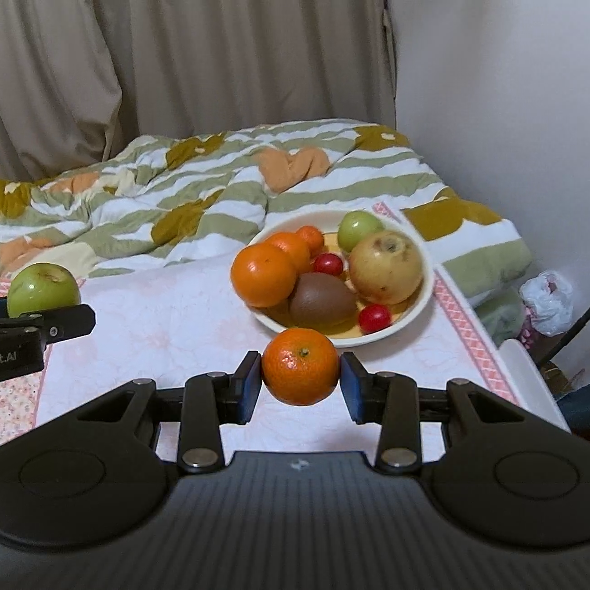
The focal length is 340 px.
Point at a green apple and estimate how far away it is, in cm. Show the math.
Position in the image: (357, 224)
Edges: (337, 240), (374, 215)
Span in pixels = √((374 − 337)² + (240 − 215)²) = 45 px
Physical span ≈ 4.9 cm
Depth = focal length × physical span / span in pixels = 340 × 4.9 / 45 = 37.0 cm
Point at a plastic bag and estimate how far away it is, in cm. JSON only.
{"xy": [547, 293], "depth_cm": 64.0}
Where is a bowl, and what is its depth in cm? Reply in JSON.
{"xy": [327, 220], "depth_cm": 41.2}
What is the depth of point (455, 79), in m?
0.825
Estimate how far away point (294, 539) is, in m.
0.038
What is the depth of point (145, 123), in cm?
122.3
